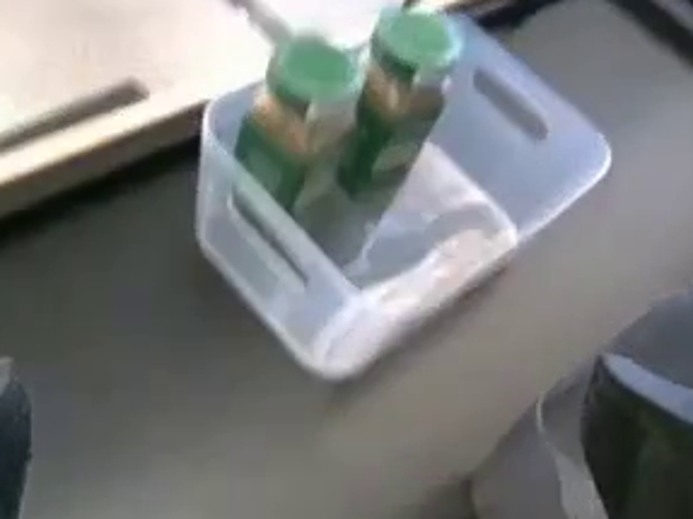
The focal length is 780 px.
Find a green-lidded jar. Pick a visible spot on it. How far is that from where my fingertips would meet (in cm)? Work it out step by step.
Where the fingertips would meet: at (305, 404), depth ≈ 11.0 cm
Green-lidded jar: at (416, 42), depth ≈ 41.2 cm
Ahead = object depth - fingertip depth = 41.2 - 11.0 = 30.2 cm
Right of the fingertips ≈ 8.7 cm
Down from the fingertips ≈ -13.8 cm
Distance = √(ahead² + right² + down²) = √(30.2² + 8.7² + (-13.8)²) = 34.3 cm
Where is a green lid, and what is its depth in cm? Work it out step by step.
Pixel: (315, 73)
Edges: (269, 70), (358, 70)
Span in pixels = 358 - 269 = 89 px
Real span ≈ 4.5 cm
Distance from the camera = focal length × real span / span in pixels = 780 × 4.5 / 89 = 39.4 cm
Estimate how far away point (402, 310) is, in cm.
38.8
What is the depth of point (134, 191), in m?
0.47
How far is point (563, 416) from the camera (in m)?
0.34
